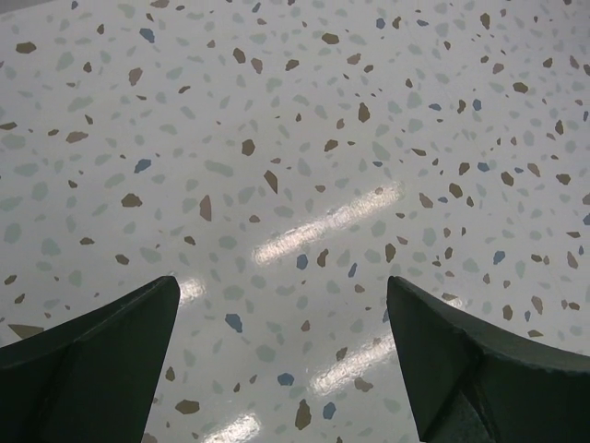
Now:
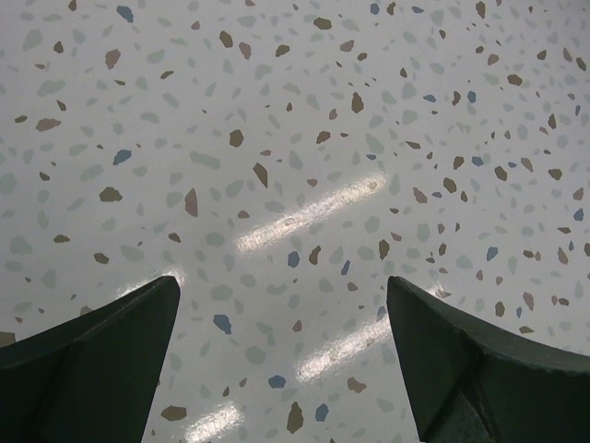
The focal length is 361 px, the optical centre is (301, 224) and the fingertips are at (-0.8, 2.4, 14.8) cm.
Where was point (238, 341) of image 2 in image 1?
[248, 340]
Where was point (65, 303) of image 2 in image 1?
[89, 300]
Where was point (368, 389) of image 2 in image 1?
[375, 388]
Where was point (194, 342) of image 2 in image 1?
[206, 340]
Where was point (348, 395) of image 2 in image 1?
[355, 394]
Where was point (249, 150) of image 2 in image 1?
[260, 159]
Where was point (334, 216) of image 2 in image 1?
[341, 220]
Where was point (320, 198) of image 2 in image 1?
[328, 204]
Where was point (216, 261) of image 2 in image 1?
[228, 263]
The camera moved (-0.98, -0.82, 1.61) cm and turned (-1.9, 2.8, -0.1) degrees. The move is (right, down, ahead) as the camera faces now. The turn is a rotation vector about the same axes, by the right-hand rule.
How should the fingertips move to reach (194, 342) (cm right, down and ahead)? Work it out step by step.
Match in image 1: (206, 340)
Lens distortion: small
Without the rotation = (206, 340) rotated by (1.9, -2.8, 0.1) degrees = (188, 328)
Shift in y = 328 - 342 = -14 px
Pixels from centre = 328 - 224 = 104 px
Depth = (focal length · move down - pixels from centre · move ahead) / shift = (361 · (-0.82) - 104 · 1.61) / (-14) = (-296.02 - 167.44) / (-14) = -463.46 / (-14) = 33.1 cm
Right of the camera = (x - centre x) · depth / focal length = (194 - 301) · 33.1 / 361 = -9.8 cm
Down from the camera = (y - centre y) · depth / focal length = (342 - 224) · 33.1 / 361 = 10.8 cm
Offset = (right, down, depth) - fingertips = (-9.8, 10.8, 33.1) - (-0.8, 2.4, 14.8) = (-9.0, 8.4, 18.3) cm
Would closing now pinch that exact spot? no
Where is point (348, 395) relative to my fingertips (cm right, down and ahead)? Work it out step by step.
Match in image 1: (355, 394)
Lens distortion: small
Without the rotation = (355, 394) rotated by (1.9, -2.8, 0.1) degrees = (336, 379)
Shift in y = 379 - 395 = -16 px
Pixels from centre = 379 - 224 = 155 px
Depth = (focal length · move down - pixels from centre · move ahead) / shift = (361 · (-0.82) - 155 · 1.61) / (-16) = (-296.02 - 249.55) / (-16) = -545.57 / (-16) = 34.1 cm
Right of the camera ≈ 4.6 cm
Down from the camera ≈ 16.3 cm
Offset = (right, down, depth) - fingertips = (4.6, 16.3, 34.1) - (-0.8, 2.4, 14.8) = (5.4, 13.9, 19.3) cm
Would closing now pinch that exact spot? no
